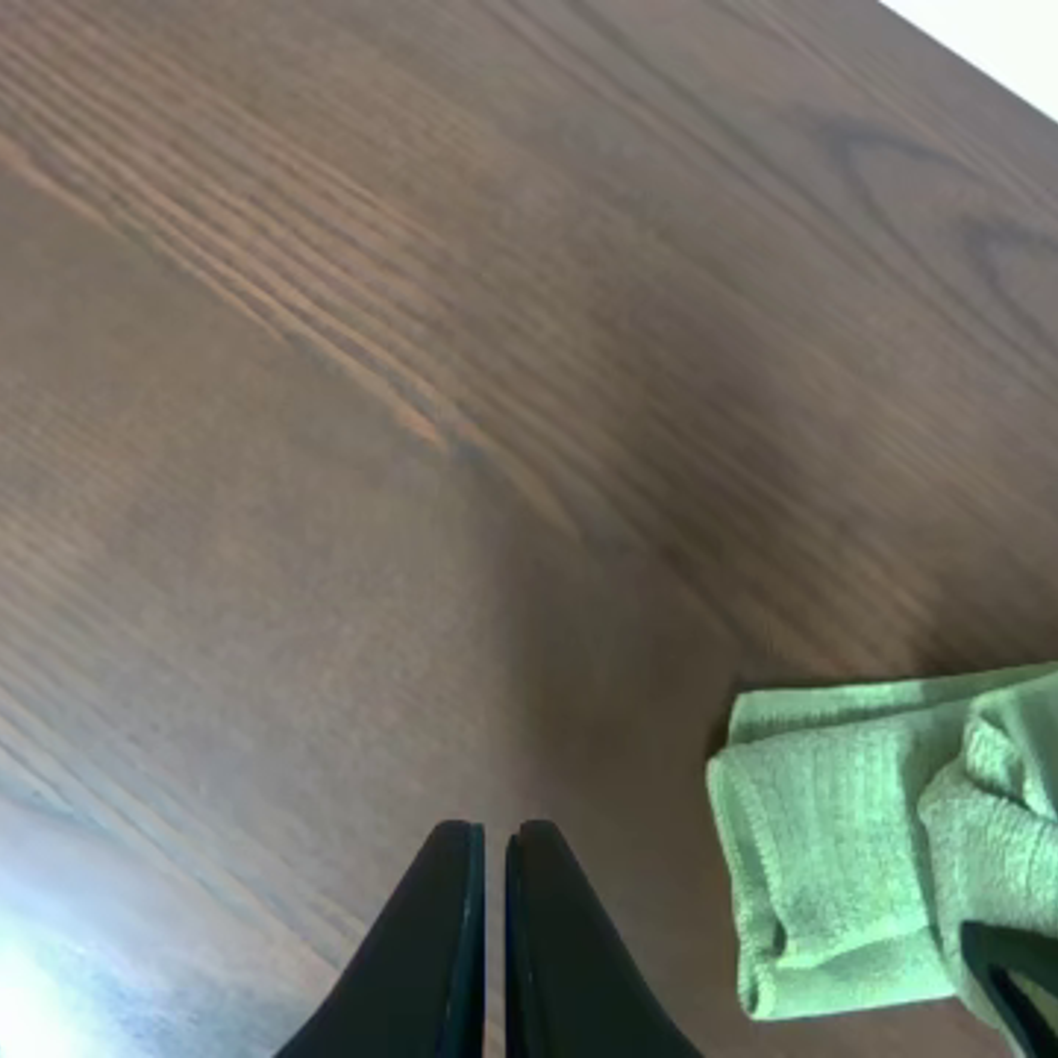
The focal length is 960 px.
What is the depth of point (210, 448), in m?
0.360
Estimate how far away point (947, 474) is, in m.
0.425
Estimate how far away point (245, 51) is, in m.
0.411
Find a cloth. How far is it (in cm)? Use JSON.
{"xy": [909, 794], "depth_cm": 36.3}
